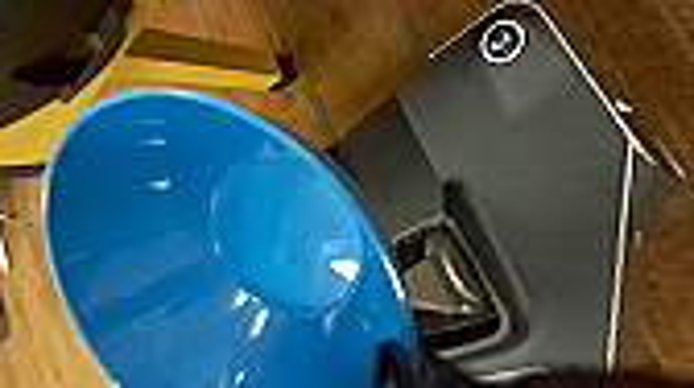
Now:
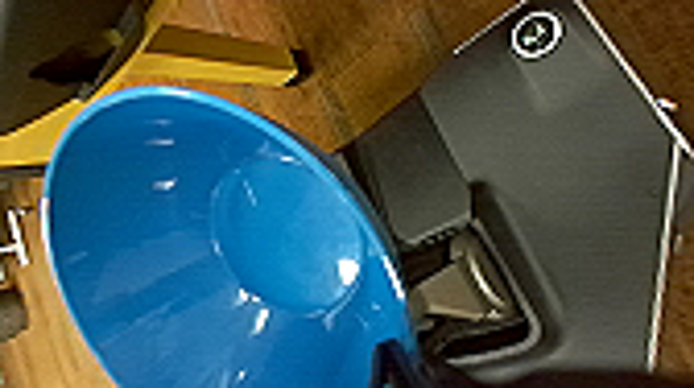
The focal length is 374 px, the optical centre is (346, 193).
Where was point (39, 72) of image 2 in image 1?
[19, 73]
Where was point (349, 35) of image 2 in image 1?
[332, 40]
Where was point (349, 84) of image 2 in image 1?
[332, 88]
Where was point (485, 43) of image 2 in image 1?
[456, 49]
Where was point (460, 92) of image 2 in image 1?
[434, 96]
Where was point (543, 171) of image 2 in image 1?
[511, 171]
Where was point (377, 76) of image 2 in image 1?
[359, 80]
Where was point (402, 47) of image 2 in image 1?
[382, 52]
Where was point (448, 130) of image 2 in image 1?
[422, 131]
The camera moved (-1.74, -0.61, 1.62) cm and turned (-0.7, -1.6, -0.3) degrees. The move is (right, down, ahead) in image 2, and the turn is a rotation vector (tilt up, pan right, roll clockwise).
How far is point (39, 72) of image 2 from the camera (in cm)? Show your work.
Same point in image 1: (19, 73)
Lens distortion: small
Corrected for the turn = (19, 73) rotated by (0.7, 1.6, 0.3) degrees = (36, 69)
Disparity in x = 36 - 39 = -3 px, too small to triangulate
Depth ≈ 29.2 cm
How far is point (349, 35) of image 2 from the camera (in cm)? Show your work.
Same point in image 1: (332, 40)
Lens distortion: small
Corrected for the turn = (332, 40) rotated by (0.7, 1.6, 0.3) degrees = (343, 35)
Disparity in x = 343 - 349 = -6 px, too small to triangulate
Depth ≈ 96.2 cm
